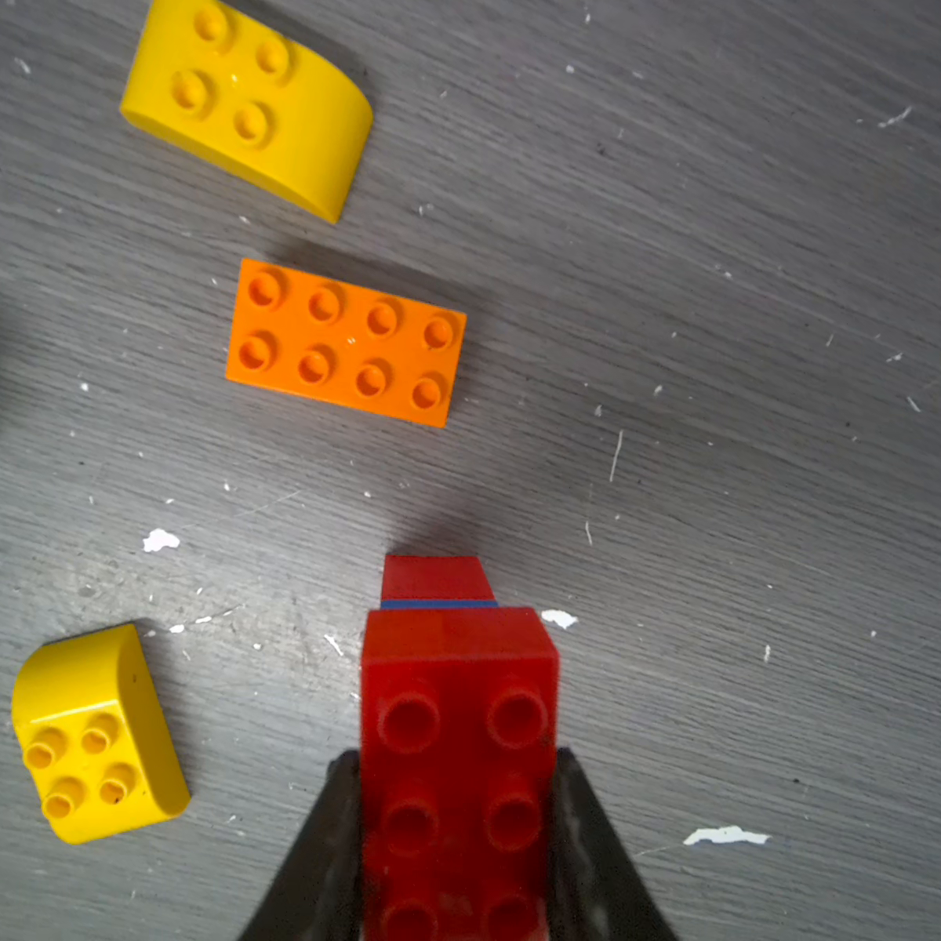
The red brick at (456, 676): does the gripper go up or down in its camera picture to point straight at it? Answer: up
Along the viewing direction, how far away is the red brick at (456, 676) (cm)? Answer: 8.1 centimeters
